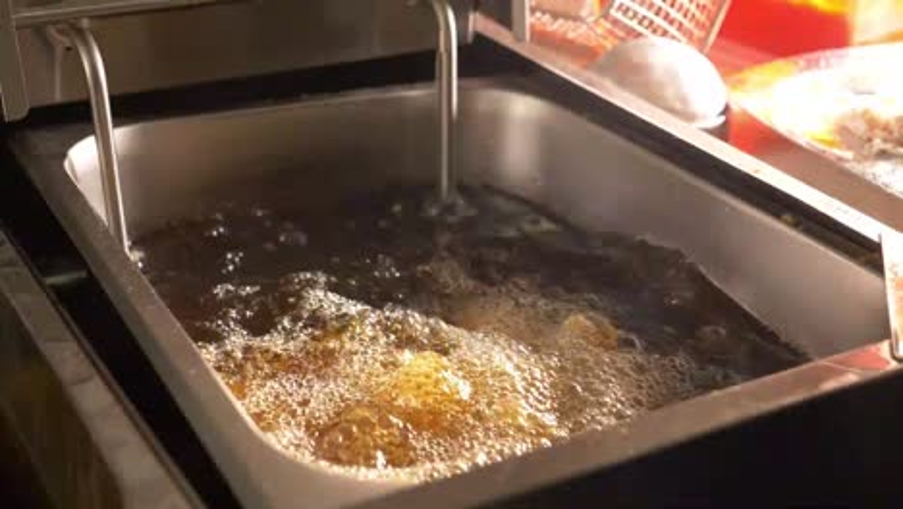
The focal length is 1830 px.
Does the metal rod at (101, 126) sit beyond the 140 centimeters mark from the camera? no
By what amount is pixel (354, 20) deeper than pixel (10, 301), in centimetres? 23.0 centimeters
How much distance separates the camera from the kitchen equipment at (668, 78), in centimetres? 116.6 centimeters
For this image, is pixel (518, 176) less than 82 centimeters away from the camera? no
